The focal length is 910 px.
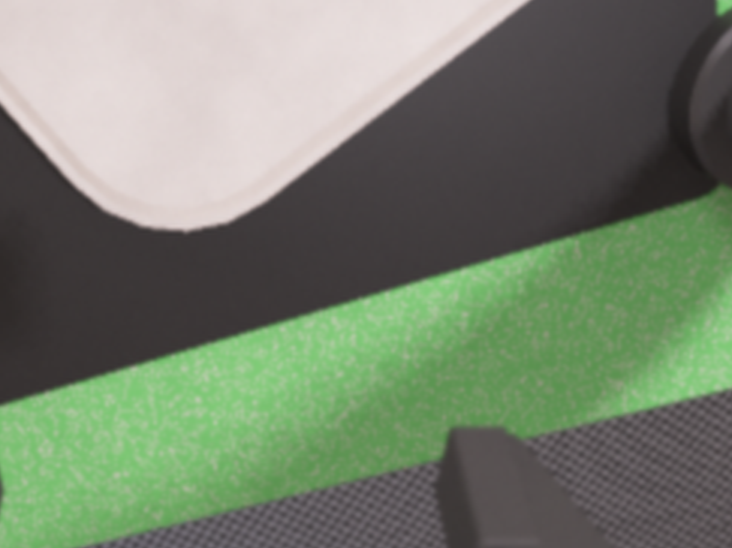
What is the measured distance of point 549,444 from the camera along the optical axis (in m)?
1.54

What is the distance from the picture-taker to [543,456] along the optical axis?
5.083 feet

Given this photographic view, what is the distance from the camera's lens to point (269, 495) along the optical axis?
479 mm

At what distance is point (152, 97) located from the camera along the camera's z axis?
386 millimetres

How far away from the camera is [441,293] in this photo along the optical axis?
0.45 m

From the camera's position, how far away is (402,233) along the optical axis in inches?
17.18
